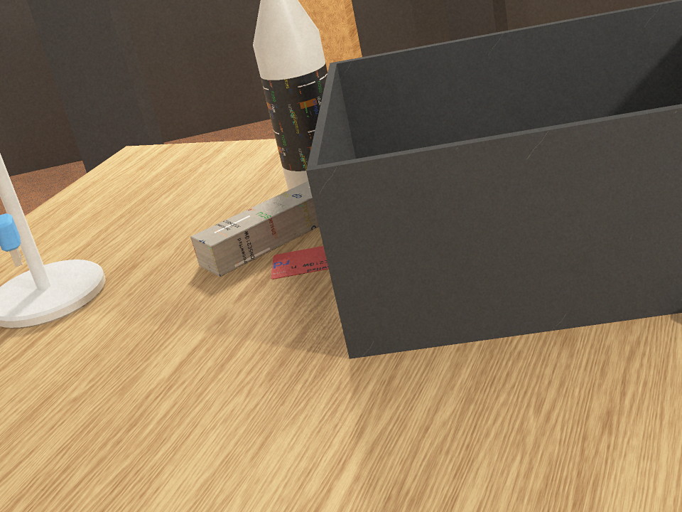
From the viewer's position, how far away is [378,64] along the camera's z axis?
36.60 inches

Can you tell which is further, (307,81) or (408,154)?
(307,81)

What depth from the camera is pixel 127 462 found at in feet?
2.237

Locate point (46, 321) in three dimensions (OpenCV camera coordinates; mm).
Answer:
(-298, 66, 912)

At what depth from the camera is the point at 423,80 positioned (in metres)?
0.935

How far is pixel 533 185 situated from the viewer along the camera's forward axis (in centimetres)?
66.9

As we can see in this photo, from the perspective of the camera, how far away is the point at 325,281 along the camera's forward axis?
2.878ft

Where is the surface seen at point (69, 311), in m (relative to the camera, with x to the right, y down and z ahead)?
(-0.277, 0.057, 0.920)

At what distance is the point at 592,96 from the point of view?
93.4cm

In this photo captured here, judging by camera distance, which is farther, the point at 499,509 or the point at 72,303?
the point at 72,303

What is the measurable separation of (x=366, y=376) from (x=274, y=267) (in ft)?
0.780

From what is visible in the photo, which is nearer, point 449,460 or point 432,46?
point 449,460

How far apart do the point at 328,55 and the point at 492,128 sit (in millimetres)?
1733

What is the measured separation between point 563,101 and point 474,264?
316mm

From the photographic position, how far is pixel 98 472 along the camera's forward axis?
67.8 centimetres

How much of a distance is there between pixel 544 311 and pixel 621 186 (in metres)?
0.118

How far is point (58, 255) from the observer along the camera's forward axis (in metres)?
1.068

